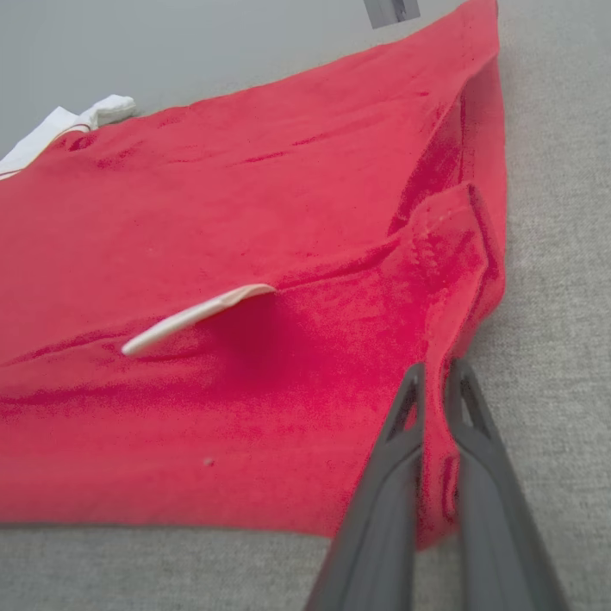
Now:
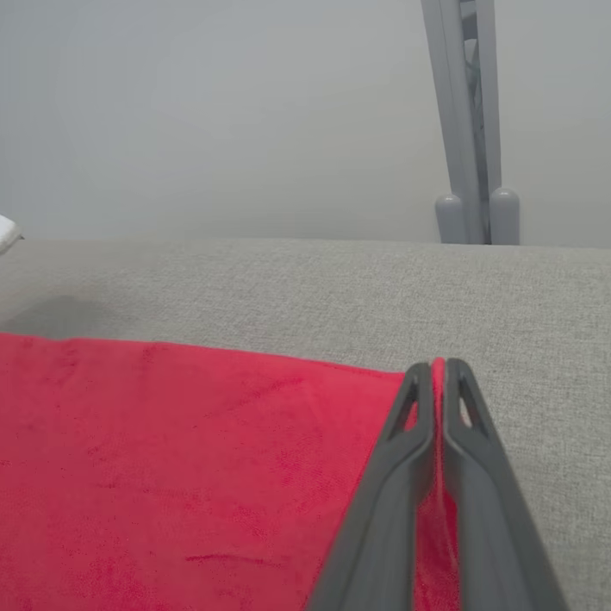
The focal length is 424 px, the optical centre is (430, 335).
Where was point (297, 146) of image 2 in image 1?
[209, 16]
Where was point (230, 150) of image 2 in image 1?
[142, 37]
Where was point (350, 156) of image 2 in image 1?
[263, 16]
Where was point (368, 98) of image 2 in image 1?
out of view
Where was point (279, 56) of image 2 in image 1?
out of view
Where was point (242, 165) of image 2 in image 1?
[157, 51]
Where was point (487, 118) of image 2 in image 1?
out of view
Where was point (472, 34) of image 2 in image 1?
out of view
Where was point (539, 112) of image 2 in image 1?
out of view
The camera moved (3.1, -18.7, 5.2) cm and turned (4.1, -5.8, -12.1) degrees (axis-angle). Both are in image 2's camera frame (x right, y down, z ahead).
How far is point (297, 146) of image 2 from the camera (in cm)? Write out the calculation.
Match in image 1: (209, 16)
Lens distortion: too large to triangulate
Estimated depth ≈ 56.8 cm
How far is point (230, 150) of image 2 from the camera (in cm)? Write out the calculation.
Match in image 1: (142, 37)
Lens distortion: too large to triangulate
Estimated depth ≈ 59.6 cm
